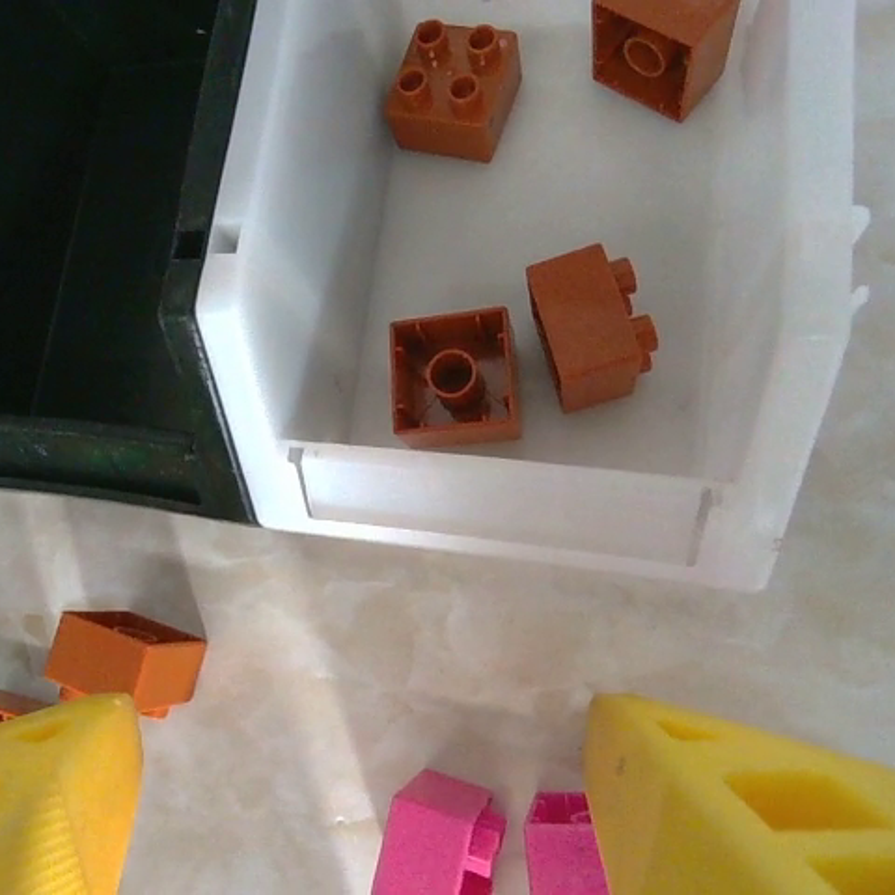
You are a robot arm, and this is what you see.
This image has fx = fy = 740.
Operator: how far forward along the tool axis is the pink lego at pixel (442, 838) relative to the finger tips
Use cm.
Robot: 4.2
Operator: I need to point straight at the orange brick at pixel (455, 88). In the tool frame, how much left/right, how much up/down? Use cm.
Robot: 2.8 right / 7.6 up
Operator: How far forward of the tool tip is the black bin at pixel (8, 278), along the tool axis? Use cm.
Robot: 17.9
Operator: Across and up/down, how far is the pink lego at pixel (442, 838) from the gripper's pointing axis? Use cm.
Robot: 1.9 right / 7.7 down
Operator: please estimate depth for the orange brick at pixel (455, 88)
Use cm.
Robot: 21.2
